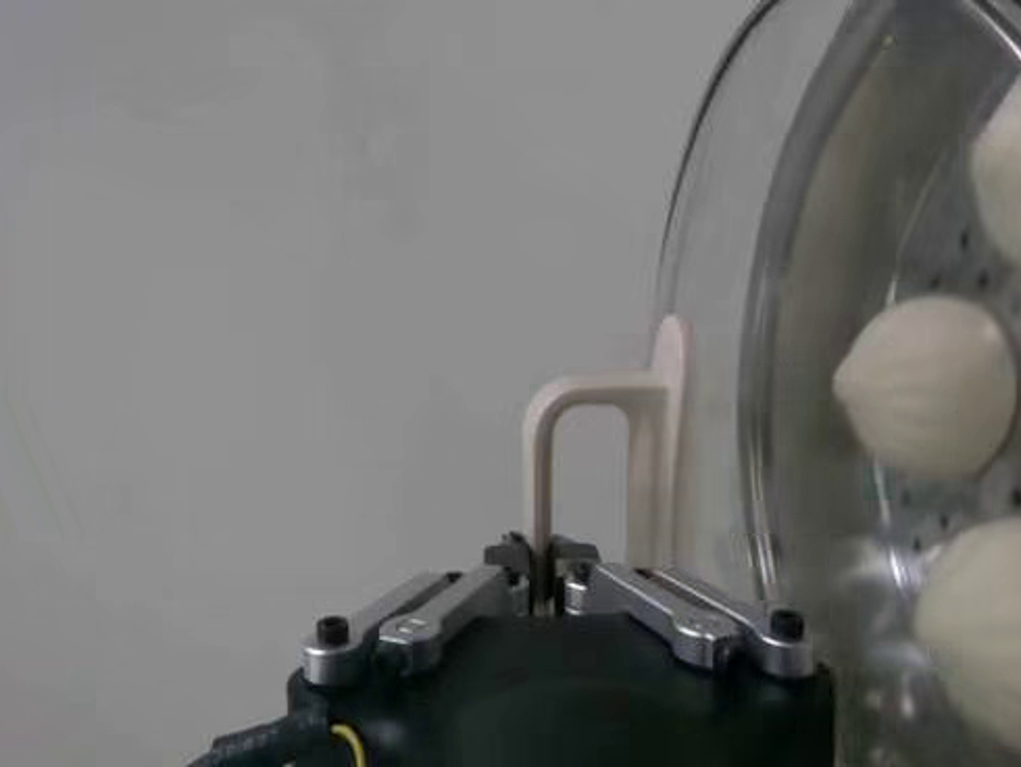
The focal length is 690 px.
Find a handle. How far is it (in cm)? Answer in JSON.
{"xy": [584, 449], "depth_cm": 53.7}
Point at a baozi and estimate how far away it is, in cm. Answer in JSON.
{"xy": [930, 386], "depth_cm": 26.8}
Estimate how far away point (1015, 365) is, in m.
0.260
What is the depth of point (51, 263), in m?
0.521
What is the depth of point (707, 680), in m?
0.143
